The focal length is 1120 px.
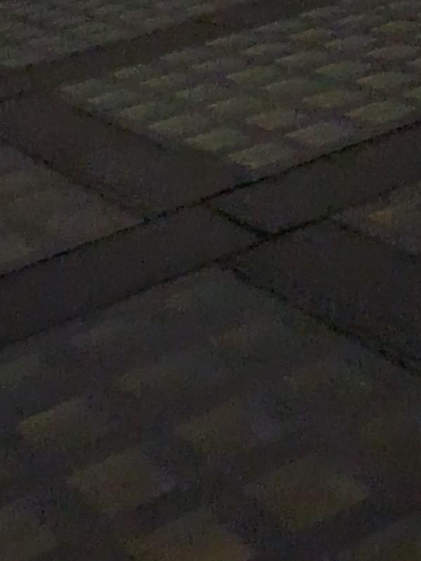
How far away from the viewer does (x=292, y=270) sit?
123 inches

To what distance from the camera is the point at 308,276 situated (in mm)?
3079

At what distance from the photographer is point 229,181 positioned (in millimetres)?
3699

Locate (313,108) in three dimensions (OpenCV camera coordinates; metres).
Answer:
(0.39, -0.66, 4.27)

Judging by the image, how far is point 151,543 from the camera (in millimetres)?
2169

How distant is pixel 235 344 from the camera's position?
2.81 metres

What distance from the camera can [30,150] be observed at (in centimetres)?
420

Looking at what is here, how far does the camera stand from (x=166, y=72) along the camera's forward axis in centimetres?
487

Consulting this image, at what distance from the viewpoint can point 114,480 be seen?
2.35m

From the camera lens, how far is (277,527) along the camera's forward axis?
2184mm
